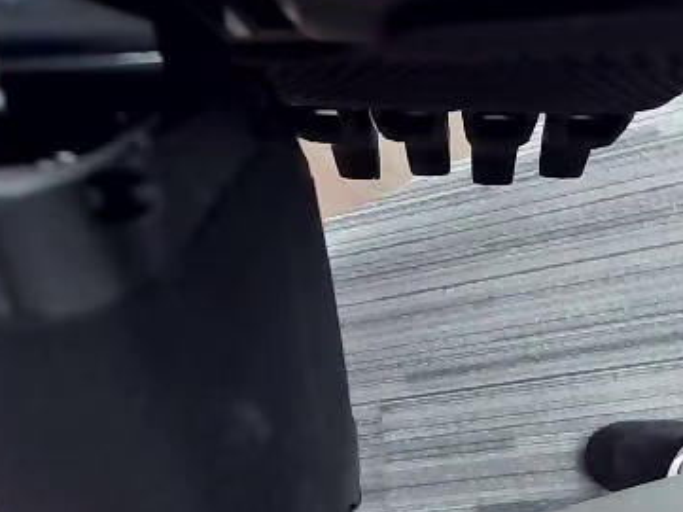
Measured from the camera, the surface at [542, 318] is 58.0 cm away.
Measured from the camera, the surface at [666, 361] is 51.3 cm away.
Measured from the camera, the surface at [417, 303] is 65.0 cm away.
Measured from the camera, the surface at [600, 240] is 57.1 cm away.
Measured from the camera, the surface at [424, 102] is 7.4 cm away.
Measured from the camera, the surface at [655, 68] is 6.2 cm away.
